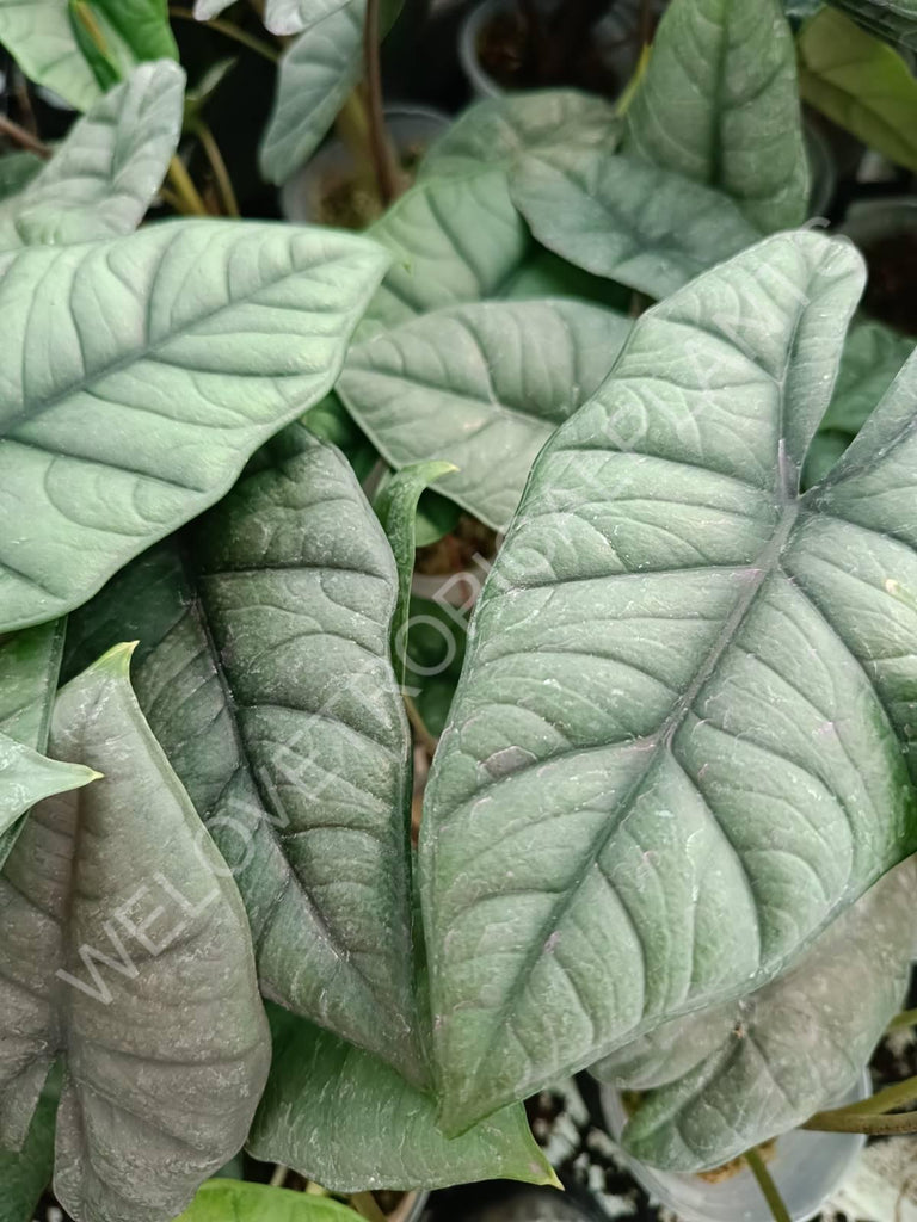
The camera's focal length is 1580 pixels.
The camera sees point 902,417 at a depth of 42.1 centimeters.
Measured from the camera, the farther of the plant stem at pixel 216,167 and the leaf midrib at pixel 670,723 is the plant stem.
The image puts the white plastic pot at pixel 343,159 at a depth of 70.9 centimeters.
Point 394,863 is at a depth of 41.3 centimeters.
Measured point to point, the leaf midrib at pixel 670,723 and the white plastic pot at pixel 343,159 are 40.5 centimeters apart.
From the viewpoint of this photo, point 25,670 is 42.2 centimeters away.
